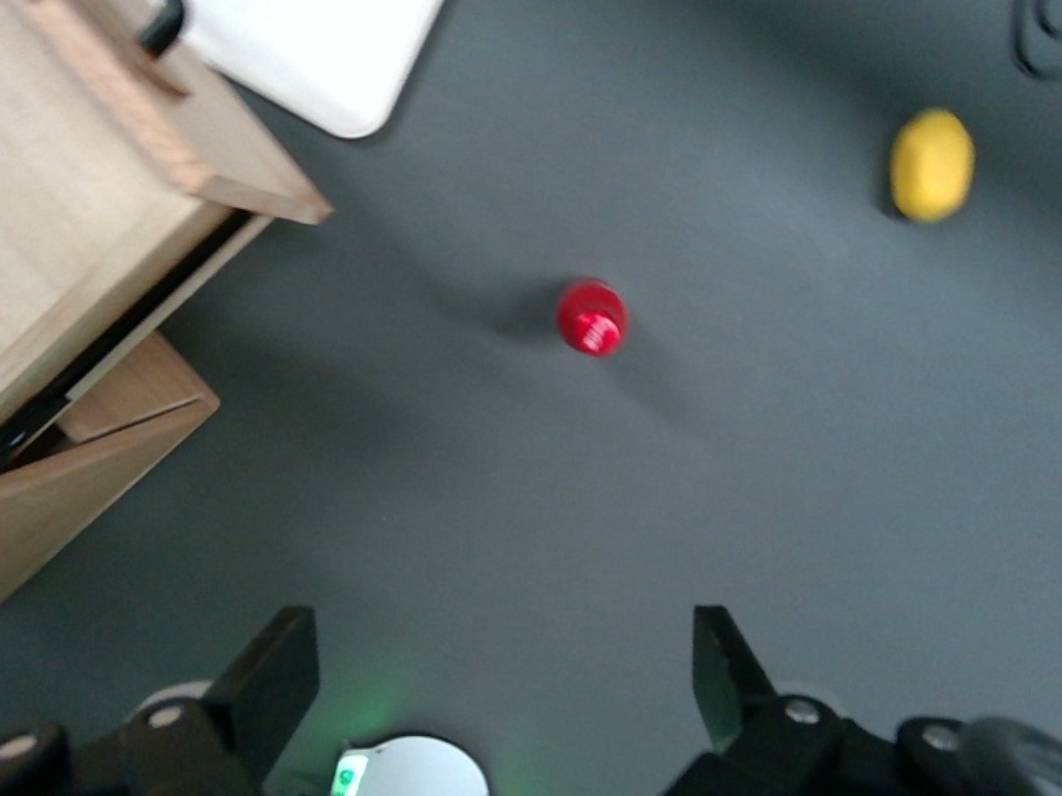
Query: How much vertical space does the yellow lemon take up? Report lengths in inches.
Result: In this pose, the height of the yellow lemon is 1.6 inches.
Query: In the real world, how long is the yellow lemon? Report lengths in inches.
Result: The span of the yellow lemon along its longest direction is 3.6 inches.
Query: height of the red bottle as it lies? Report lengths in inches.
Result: The red bottle rises 7.5 inches from the table.
